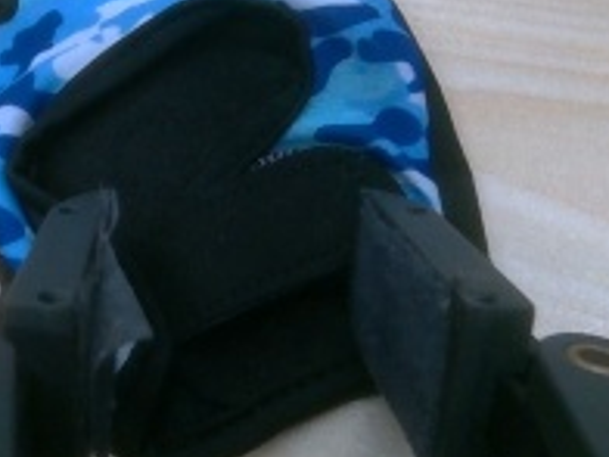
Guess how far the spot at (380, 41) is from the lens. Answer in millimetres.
About 117 millimetres from the camera.
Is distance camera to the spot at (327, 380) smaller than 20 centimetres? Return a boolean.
True
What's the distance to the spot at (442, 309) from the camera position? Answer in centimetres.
Looks like 7.4 centimetres.
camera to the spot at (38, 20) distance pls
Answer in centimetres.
About 13.8 centimetres from the camera.
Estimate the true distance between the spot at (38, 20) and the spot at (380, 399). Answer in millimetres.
My estimate is 103 millimetres.
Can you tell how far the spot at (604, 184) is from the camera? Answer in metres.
Its depth is about 0.125 metres.
